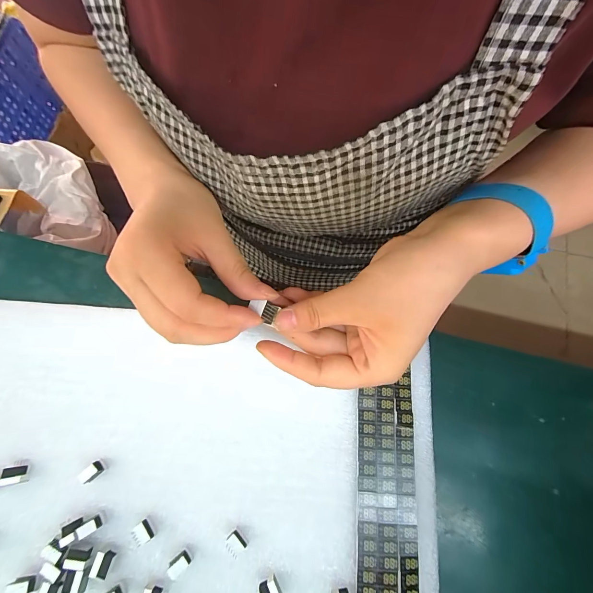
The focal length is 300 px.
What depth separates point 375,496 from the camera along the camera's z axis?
7.56 inches

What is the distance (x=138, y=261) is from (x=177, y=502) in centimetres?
15.7

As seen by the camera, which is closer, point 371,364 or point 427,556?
point 371,364

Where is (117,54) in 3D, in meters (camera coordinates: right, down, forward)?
(-0.104, -0.141, 0.175)

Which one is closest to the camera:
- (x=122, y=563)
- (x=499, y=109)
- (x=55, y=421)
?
(x=499, y=109)

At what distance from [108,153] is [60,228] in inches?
20.49

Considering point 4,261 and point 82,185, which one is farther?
point 82,185

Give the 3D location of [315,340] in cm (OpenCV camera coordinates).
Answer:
(1.2, 2.7, 18.8)

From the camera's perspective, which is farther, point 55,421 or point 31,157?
point 31,157

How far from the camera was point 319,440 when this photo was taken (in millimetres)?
208

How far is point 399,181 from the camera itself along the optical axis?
0.546ft

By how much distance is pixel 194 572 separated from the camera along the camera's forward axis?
18.6 cm

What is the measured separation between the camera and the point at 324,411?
21.5 cm

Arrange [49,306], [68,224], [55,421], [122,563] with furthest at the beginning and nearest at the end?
[68,224] → [49,306] → [55,421] → [122,563]

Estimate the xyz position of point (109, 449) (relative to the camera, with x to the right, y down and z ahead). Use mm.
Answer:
(-127, 104, 205)

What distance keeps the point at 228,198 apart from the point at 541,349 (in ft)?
3.70

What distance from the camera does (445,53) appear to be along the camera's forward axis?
0.12 m

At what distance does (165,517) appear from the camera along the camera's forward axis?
0.19m

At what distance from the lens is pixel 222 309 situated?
0.530 ft

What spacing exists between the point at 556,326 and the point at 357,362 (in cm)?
109.4

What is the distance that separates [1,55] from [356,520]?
1.24 meters

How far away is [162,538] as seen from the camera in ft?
0.62

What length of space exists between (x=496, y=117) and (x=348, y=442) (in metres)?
0.20
